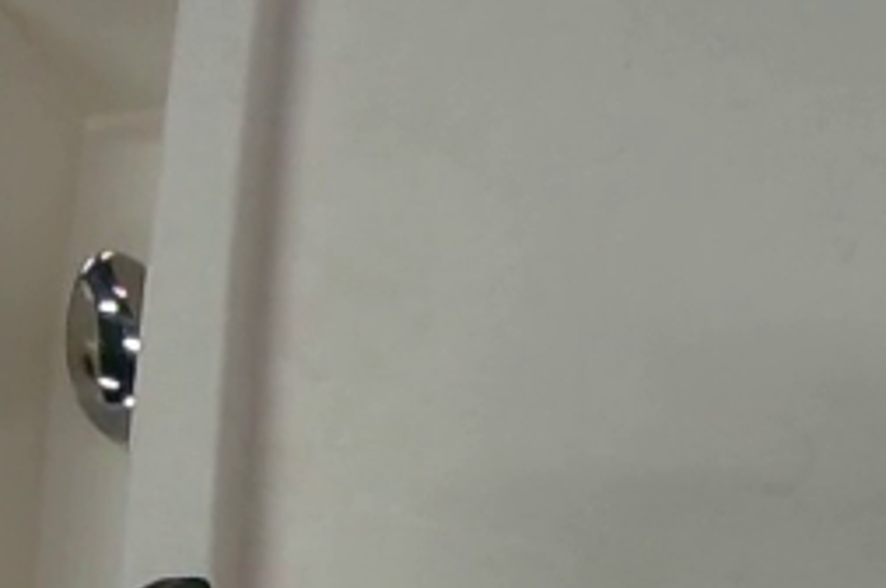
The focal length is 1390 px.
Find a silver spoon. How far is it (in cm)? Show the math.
Location: (110, 285)
Edges: (95, 426), (109, 248)
Size in the image = √((109 - 95)² + (426 - 248)²) = 179 px
True size ≈ 5.0 cm
Depth = focal length × true size / size in the image = 1390 × 5.0 / 179 = 38.8 cm
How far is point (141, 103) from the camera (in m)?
0.417
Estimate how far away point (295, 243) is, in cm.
22.3
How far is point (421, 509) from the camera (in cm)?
20.9
